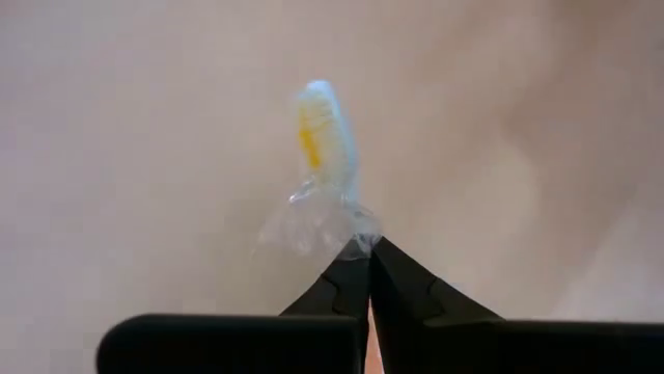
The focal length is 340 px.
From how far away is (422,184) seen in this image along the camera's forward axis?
164 millimetres

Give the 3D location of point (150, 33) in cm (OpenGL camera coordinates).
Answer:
(-7.6, 6.5, -13.8)

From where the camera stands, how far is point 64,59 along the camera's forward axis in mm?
128

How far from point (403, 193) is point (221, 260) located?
0.284 ft

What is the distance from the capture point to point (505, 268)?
0.563 ft

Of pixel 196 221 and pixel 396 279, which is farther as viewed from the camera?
pixel 196 221

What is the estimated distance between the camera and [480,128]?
0.176 meters

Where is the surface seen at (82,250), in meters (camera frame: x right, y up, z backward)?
(-0.094, -0.022, -0.123)

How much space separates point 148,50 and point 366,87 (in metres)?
0.095

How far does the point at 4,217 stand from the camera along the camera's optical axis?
118mm

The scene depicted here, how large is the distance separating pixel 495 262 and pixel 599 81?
135mm

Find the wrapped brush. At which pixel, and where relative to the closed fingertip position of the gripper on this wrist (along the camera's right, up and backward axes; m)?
(324,171), offset (-0.015, 0.027, -0.040)

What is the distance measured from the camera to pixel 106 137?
129 mm

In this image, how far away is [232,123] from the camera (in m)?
0.143

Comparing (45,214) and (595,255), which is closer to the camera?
(45,214)

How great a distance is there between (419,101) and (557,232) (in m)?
0.106

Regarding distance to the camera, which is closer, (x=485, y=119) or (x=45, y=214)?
(x=45, y=214)

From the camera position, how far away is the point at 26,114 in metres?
0.123
